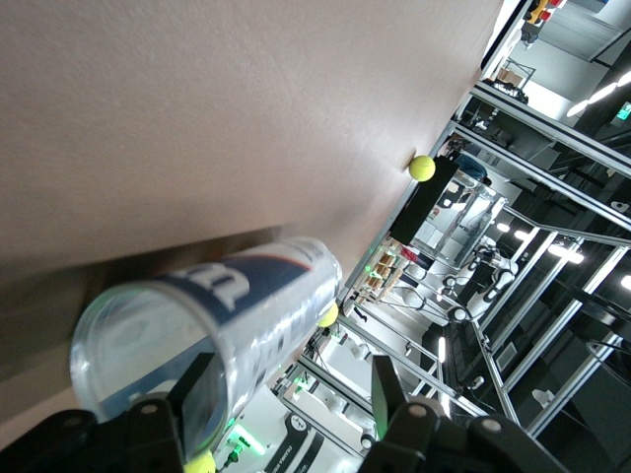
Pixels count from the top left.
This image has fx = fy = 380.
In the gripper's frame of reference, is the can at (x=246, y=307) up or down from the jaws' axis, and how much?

Shift 0.03m up.

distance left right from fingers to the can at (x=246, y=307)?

0.02m left.

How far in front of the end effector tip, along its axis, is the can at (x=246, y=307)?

0.01m in the pointing direction.

